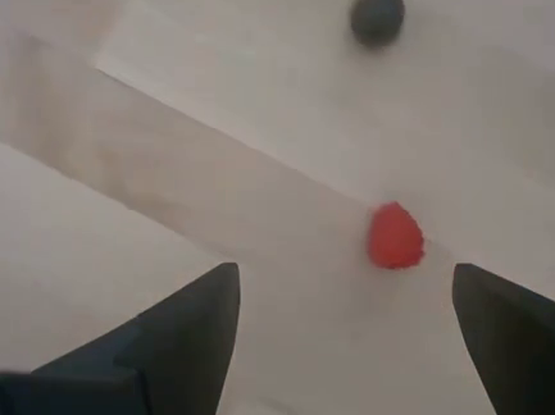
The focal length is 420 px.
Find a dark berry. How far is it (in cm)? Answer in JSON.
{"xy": [376, 14], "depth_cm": 18.1}
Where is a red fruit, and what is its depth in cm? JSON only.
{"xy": [395, 236], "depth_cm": 17.4}
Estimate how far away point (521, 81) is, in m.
0.191
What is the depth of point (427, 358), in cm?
18.1
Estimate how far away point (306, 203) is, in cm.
18.6
